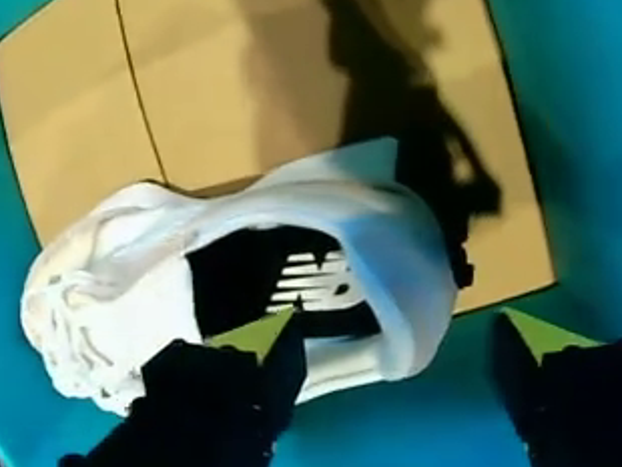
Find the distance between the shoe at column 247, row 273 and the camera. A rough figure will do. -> Approximately 22 cm.
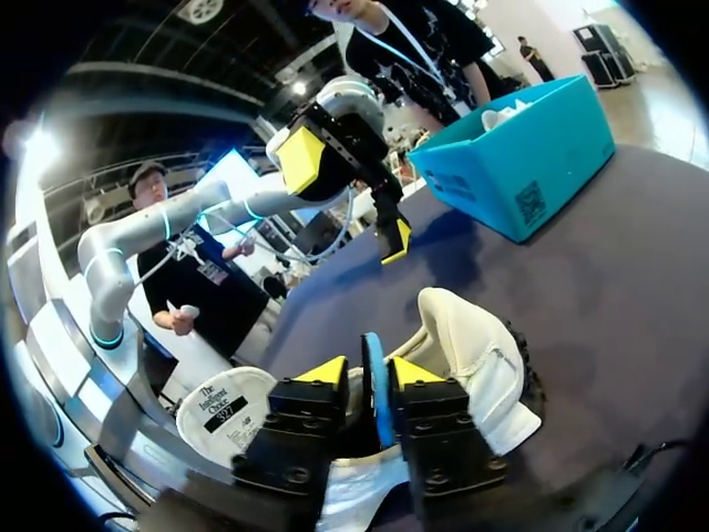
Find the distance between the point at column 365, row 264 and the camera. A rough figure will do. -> Approximately 58 cm.
